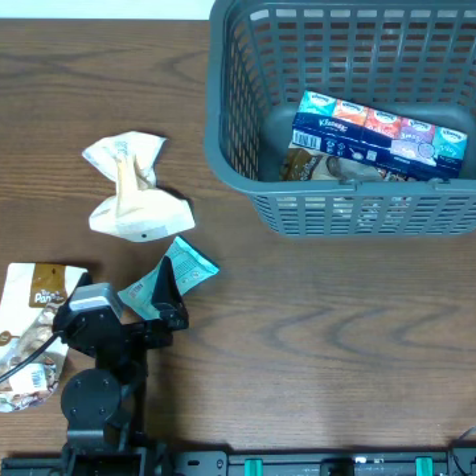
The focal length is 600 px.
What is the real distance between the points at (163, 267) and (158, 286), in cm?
3.1
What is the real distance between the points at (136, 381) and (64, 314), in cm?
11.9
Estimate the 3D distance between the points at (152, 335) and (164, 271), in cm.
8.0
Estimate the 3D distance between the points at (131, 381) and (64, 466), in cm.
10.6
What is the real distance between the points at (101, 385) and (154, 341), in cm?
12.9
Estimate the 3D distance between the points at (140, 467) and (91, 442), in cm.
7.9
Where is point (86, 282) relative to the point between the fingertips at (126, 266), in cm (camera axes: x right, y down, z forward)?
-4.6, 1.9, -0.8
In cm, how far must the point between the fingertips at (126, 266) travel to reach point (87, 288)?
5.5
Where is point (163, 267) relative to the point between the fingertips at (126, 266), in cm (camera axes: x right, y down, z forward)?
5.2, 0.1, -2.1
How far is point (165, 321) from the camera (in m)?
0.714
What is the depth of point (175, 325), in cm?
72.9
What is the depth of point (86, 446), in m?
0.594
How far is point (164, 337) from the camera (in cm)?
70.2
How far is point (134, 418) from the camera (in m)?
0.650
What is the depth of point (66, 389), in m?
0.582
